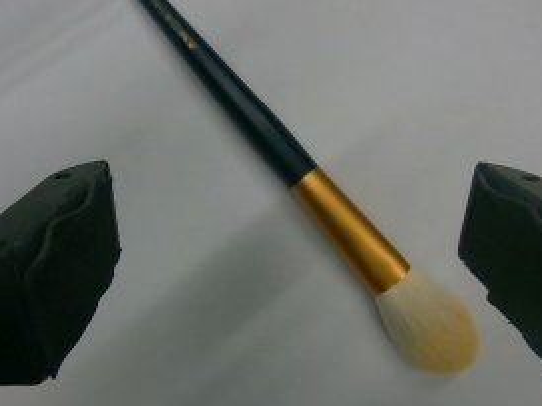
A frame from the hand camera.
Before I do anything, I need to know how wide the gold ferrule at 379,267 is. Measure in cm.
1.5 centimetres
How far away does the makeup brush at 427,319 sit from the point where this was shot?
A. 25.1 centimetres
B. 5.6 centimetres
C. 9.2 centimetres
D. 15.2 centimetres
D
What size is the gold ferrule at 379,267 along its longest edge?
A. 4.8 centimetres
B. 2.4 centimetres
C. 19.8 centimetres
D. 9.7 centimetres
A
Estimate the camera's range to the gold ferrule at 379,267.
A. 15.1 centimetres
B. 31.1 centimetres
A
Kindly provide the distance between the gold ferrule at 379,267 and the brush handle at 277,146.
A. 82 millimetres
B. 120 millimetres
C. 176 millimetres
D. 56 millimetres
D
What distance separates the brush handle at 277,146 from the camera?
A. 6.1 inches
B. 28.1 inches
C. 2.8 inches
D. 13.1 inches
A
